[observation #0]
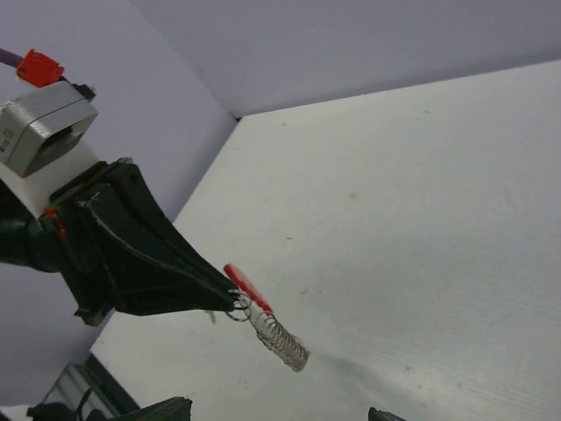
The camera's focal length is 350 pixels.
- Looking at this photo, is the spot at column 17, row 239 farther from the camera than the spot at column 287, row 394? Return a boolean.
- False
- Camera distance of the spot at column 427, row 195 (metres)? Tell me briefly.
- I'd estimate 0.446m.
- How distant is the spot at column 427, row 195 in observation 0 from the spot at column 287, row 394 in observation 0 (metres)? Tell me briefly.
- They're about 0.304m apart.
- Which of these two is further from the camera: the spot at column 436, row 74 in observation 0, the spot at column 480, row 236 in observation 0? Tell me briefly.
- The spot at column 436, row 74 in observation 0 is deeper.
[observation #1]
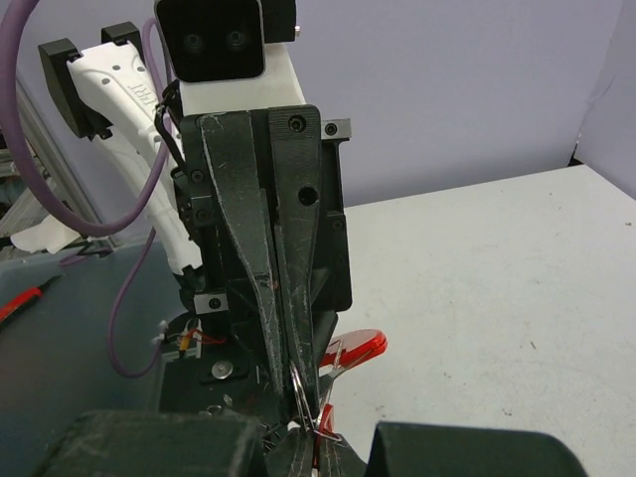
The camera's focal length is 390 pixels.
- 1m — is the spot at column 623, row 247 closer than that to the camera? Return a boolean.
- True
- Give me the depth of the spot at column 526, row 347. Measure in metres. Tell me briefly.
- Close to 0.510m.
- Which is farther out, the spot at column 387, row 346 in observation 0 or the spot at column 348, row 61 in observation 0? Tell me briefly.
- Farther: the spot at column 348, row 61 in observation 0
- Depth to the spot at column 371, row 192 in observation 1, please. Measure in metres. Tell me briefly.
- The depth is 0.846m.
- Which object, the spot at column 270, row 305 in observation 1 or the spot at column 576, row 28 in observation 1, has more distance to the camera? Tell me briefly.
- The spot at column 576, row 28 in observation 1 is the farther one.
